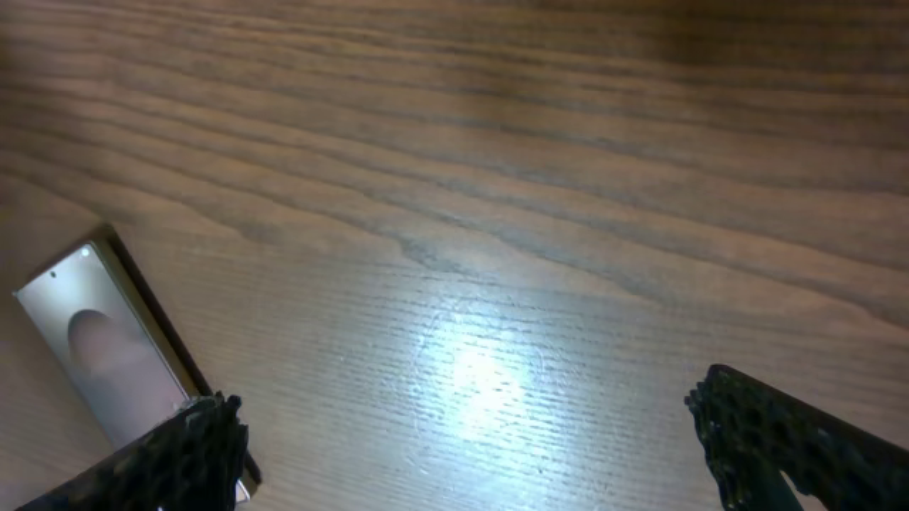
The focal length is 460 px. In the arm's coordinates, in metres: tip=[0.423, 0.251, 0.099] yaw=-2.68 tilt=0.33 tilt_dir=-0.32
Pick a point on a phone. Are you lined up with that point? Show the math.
Phone: pixel (90, 304)
Spot straight below the gripper: (510, 289)
Error right in the picture ~ -0.219 m
Error up in the picture ~ -0.022 m
Picture right, in the arm's axes = (cos(yaw), sin(yaw)) = (cos(-2.68), sin(-2.68)) = (-0.895, -0.445)
Picture up, in the arm's axes = (-sin(yaw), cos(yaw)) = (0.445, -0.895)
Move = error right * picture right + error up * picture up = -0.219 * (-0.895, -0.445) + (-0.022) * (0.445, -0.895) = (0.186, 0.117) m
New position = tip + move = (0.423, 0.251) + (0.186, 0.117) = (0.609, 0.368) m
Length of the move = sqrt(0.186**2 + 0.117**2) = 0.220 m
Lined up (within 0.02 m)? 0.220 >= 0.02, so no
